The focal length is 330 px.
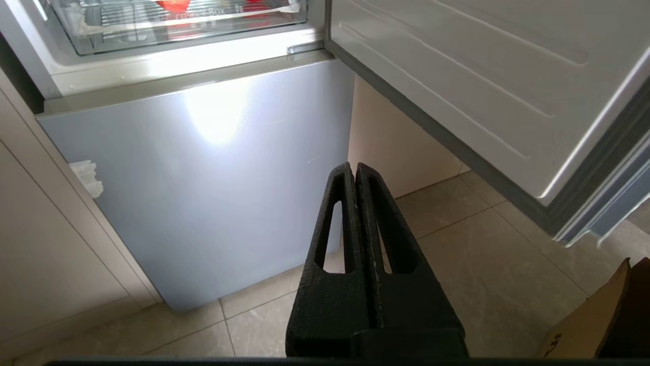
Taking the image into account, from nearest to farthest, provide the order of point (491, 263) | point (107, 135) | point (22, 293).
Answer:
1. point (107, 135)
2. point (22, 293)
3. point (491, 263)

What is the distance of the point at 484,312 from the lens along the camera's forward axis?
1.141m

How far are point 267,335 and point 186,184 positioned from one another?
597mm

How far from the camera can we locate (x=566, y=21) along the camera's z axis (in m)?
0.293

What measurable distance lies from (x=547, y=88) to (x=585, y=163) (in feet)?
0.268

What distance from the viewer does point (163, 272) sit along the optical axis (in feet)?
3.024

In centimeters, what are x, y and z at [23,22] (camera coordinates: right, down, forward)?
(-47.4, -24.7, 51.8)

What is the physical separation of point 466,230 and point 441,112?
1.049 metres

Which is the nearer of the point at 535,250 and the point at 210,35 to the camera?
the point at 210,35

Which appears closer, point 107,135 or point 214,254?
point 107,135

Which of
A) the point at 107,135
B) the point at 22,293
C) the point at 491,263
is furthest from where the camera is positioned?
the point at 491,263

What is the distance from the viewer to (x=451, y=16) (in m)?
0.409

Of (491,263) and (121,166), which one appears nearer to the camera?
(121,166)

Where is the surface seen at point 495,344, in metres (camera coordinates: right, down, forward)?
(0.552, 0.536, 1.070)

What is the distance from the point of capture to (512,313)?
1.146m

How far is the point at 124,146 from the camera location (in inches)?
25.30

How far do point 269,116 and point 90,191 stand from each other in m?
0.400

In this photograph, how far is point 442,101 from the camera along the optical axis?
1.532 feet

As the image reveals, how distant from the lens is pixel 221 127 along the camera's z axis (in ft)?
2.331

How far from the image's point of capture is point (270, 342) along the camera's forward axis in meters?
1.055

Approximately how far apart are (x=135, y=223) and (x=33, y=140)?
254 mm

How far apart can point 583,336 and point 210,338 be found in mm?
1074

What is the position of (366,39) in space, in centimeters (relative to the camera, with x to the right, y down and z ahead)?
(7.1, -25.2, 59.3)
